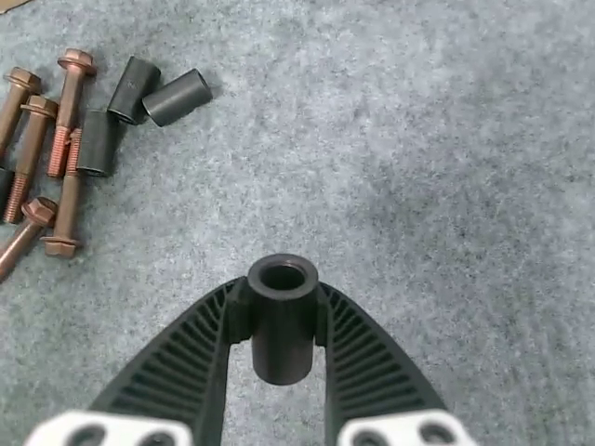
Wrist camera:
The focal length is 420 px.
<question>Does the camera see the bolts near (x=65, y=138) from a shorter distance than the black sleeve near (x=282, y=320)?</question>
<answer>no</answer>
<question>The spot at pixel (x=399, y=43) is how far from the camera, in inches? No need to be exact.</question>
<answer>9 in</answer>
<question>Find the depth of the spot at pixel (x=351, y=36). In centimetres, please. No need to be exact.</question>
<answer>23 cm</answer>
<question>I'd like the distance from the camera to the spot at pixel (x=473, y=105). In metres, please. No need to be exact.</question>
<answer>0.21 m</answer>
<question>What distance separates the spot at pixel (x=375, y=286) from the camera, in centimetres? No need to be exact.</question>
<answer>21 cm</answer>
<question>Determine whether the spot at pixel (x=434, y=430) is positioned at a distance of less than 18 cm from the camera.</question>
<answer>yes</answer>
